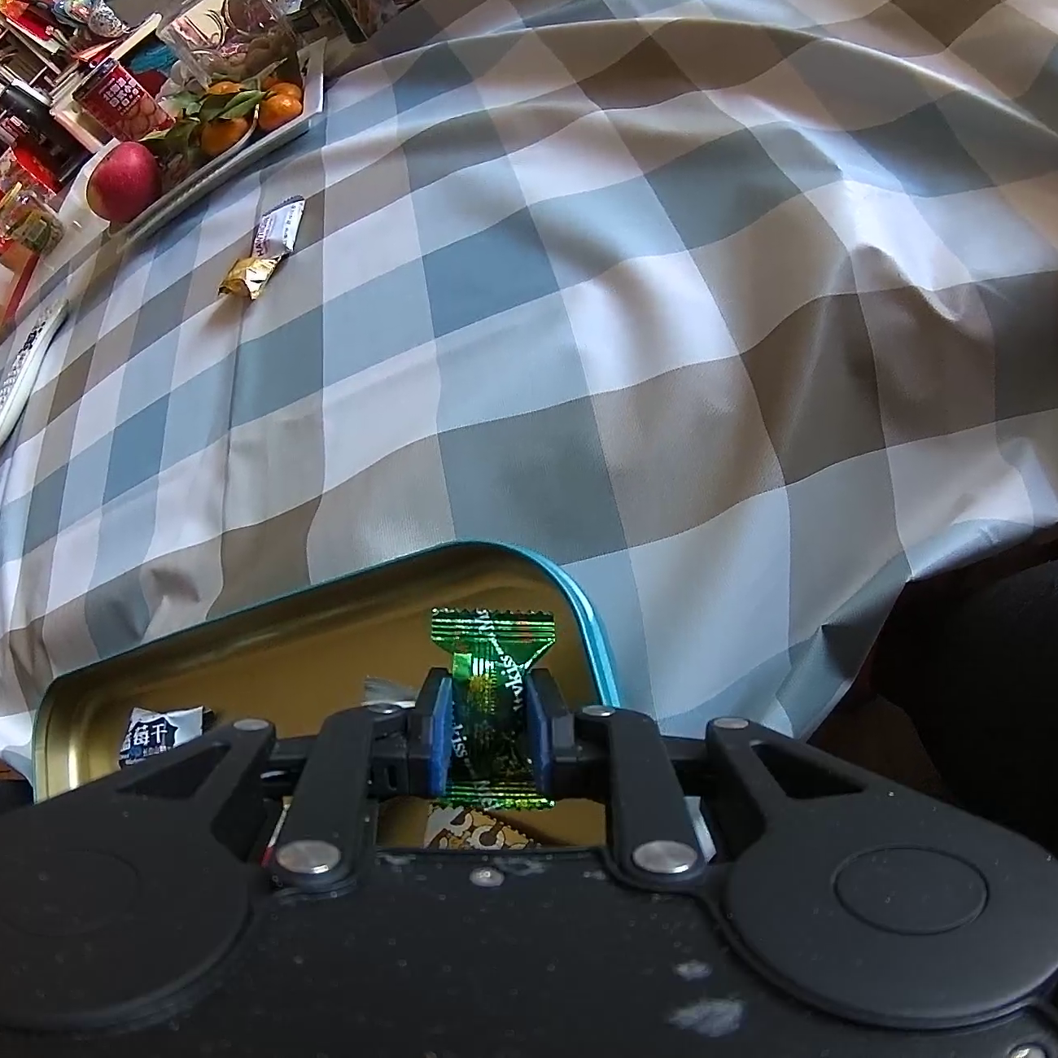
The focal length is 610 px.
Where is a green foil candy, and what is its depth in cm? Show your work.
Location: (494, 648)
Edges: (490, 809), (493, 610)
Size in the image = √((493 − 490)² + (809 − 610)²) = 199 px
Physical size ≈ 4.7 cm
Distance = focal length × physical size ÷ size in the image = 610 × 4.7 ÷ 199 = 14.4 cm
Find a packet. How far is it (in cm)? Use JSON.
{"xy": [277, 229], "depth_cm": 34.9}
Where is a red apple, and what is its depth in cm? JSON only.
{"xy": [123, 189], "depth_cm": 39.9}
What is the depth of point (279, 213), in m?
0.358
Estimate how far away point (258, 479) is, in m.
0.290
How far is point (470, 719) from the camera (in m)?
0.135
